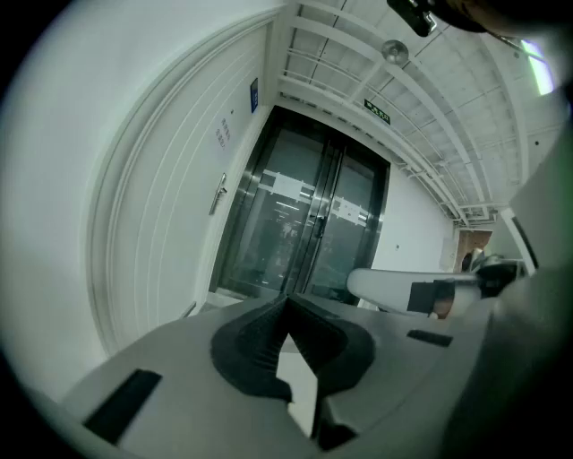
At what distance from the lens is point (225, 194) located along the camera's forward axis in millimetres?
1088

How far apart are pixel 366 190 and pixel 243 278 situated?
80.67 inches

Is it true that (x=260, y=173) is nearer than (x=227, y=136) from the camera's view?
No

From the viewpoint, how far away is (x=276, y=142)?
60.79 inches

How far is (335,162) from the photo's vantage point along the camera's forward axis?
5.447 ft

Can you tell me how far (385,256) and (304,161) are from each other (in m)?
1.76

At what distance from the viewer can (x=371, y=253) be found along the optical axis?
5.490 ft

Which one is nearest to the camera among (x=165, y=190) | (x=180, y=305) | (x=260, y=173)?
(x=165, y=190)

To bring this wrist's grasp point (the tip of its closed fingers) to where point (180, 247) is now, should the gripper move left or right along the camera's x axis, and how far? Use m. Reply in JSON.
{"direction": "left", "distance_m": 0.618}

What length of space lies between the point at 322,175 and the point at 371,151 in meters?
0.96

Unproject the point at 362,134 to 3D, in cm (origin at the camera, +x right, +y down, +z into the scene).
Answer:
(116.4, -144.3, 164.4)

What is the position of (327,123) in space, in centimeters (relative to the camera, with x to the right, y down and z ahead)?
(57.9, -147.1, 155.8)

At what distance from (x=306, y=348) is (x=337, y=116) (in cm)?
236.1

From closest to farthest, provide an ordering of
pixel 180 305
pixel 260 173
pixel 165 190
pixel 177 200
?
pixel 165 190, pixel 177 200, pixel 180 305, pixel 260 173

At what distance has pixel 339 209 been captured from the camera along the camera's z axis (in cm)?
167.0

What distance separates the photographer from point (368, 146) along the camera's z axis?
1.66 metres

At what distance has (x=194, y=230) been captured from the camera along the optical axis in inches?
31.25

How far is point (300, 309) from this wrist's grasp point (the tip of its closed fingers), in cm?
2.3

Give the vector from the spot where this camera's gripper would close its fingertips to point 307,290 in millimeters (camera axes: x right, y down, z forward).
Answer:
(267, 722, 1490)

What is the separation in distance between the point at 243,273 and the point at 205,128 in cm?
142.7

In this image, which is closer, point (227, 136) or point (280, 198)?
point (227, 136)

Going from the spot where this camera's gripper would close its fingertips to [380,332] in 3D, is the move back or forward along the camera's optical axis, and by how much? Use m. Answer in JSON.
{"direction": "back", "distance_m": 0.065}

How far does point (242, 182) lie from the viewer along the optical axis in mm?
1410

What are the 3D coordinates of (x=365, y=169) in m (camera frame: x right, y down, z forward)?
(1.196, -0.879, 1.751)

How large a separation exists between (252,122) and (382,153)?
6.483 ft

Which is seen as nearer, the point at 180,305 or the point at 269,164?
the point at 180,305

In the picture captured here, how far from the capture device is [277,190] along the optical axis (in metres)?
1.56
